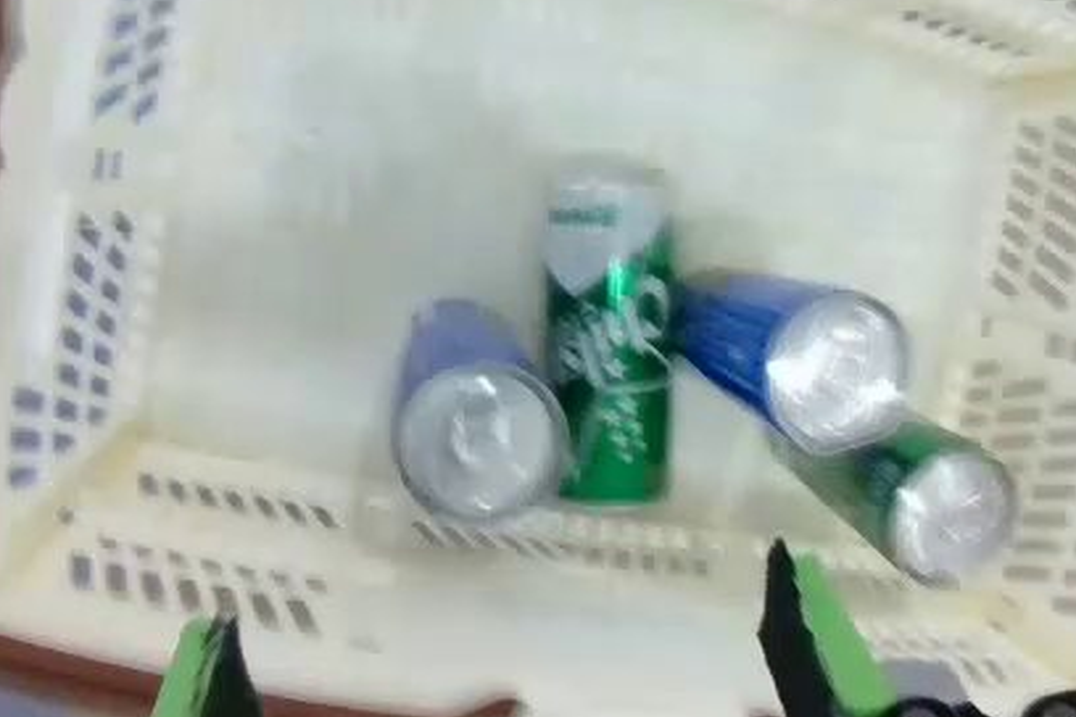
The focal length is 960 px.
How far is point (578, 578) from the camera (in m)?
0.337
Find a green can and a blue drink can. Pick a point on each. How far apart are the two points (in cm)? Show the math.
Green can: at (613, 228), depth ≈ 35.4 cm
Blue drink can: at (478, 417), depth ≈ 27.0 cm
Gap across the image ≈ 7.6 cm
Depth gap = 35.4 - 27.0 = 8.4 cm
Total distance = sqrt(gap across the image^2 + depth gap^2) = sqrt(7.6^2 + 8.4^2) = 11.3 cm
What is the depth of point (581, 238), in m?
0.355
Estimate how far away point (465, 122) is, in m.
0.393
